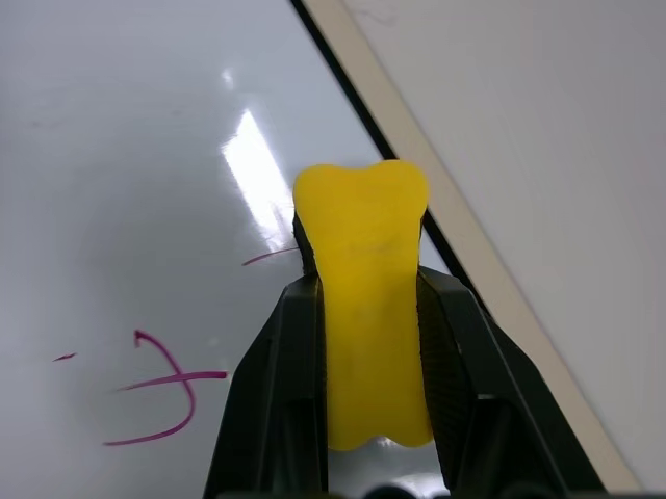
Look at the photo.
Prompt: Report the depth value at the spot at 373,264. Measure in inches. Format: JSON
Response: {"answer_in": 3.6}

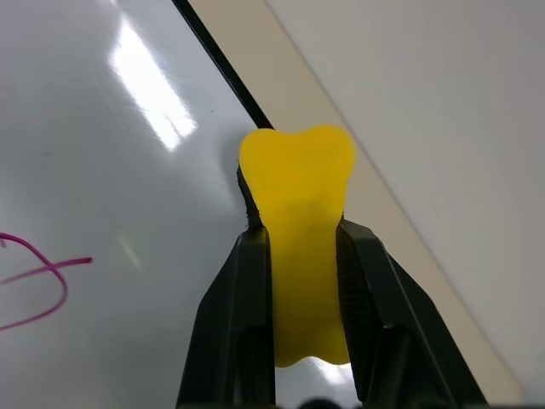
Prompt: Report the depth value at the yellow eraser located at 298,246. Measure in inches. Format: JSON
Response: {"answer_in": 3.6}

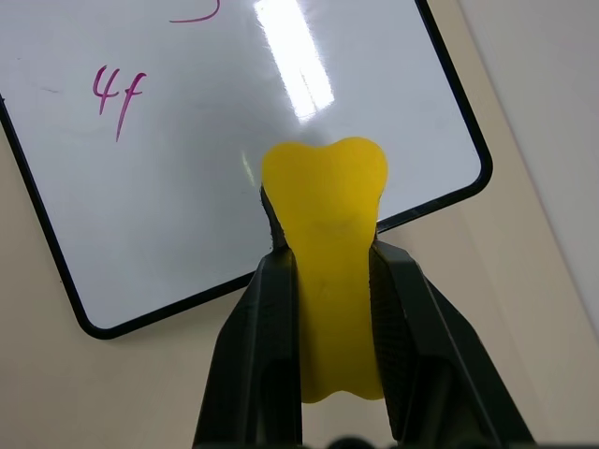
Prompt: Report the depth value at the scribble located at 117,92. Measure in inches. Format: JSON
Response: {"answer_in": 6.5}

